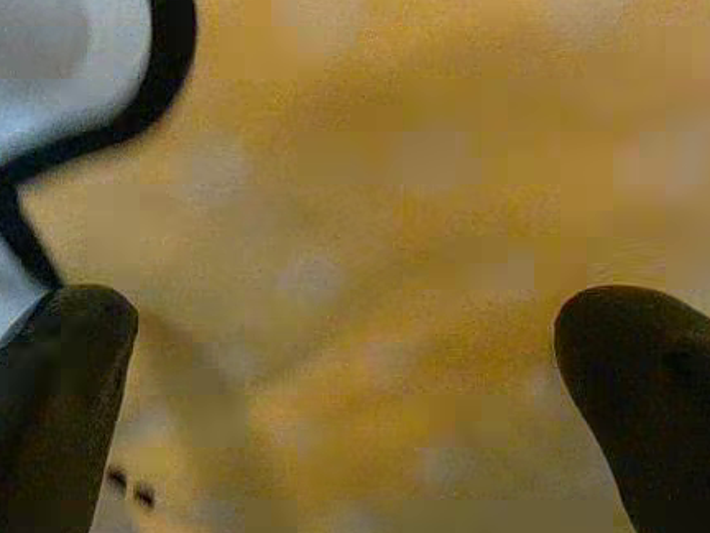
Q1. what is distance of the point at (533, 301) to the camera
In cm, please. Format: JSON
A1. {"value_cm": 11.0}

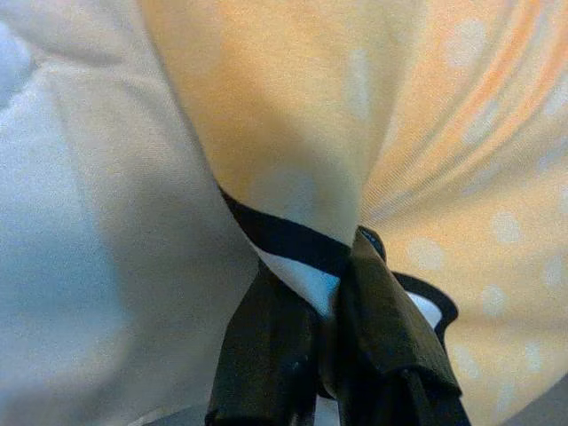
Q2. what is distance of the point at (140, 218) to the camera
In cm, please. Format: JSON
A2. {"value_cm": 8.0}

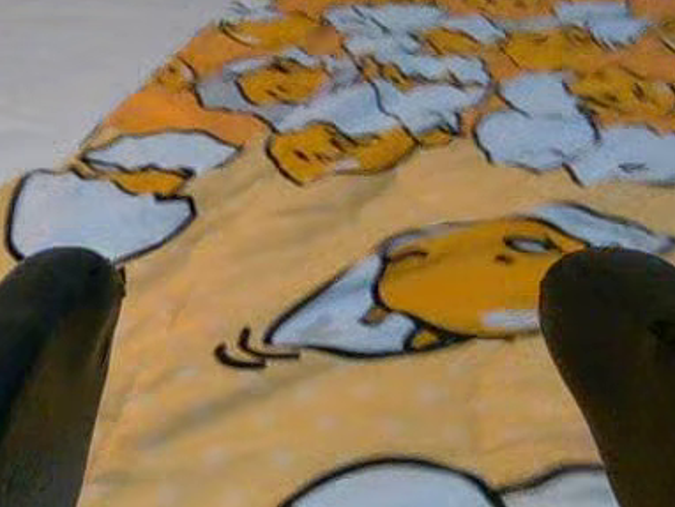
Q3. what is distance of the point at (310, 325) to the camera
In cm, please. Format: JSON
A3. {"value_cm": 40.5}

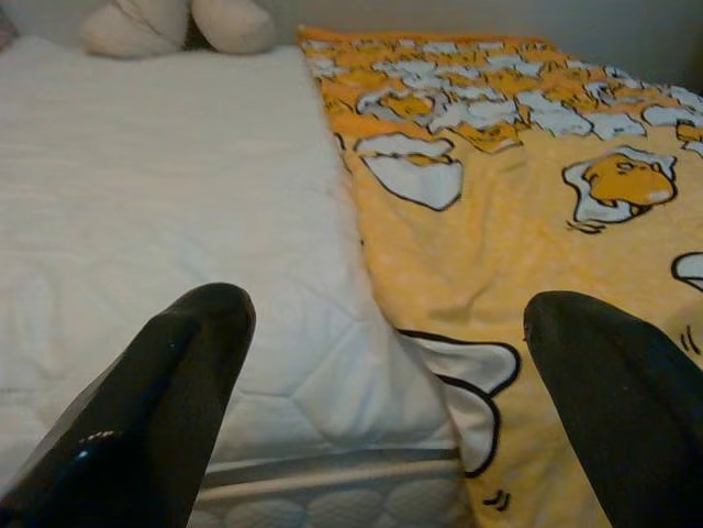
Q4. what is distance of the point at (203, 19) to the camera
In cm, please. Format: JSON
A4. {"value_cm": 108.2}

